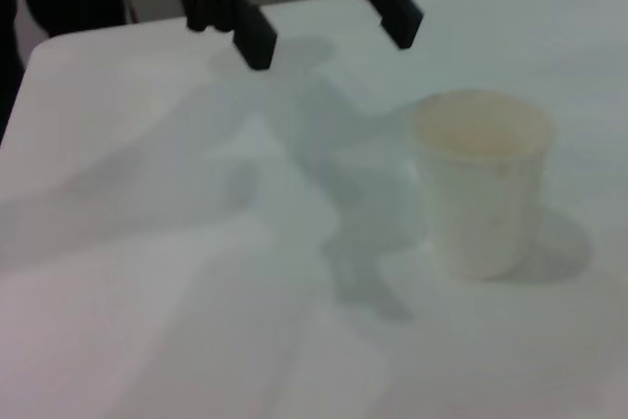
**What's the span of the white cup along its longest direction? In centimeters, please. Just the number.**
9.9

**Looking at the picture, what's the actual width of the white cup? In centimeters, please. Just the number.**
5.9

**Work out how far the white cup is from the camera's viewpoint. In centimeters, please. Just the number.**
41.8

